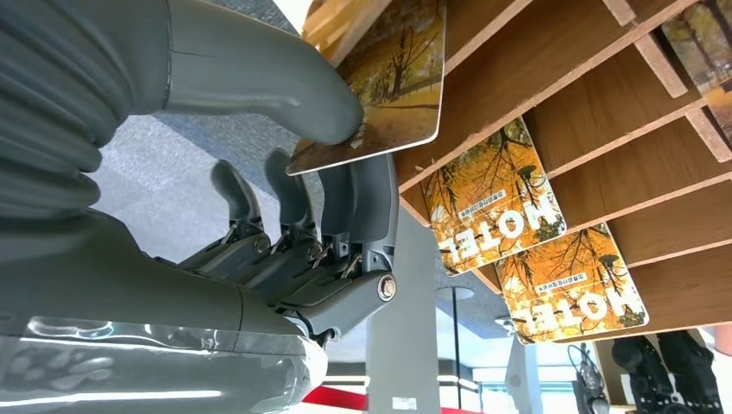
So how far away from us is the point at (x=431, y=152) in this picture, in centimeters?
15.5 cm
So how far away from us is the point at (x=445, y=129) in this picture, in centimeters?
15.1 cm
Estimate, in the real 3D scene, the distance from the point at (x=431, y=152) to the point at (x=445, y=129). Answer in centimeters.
1.0 cm
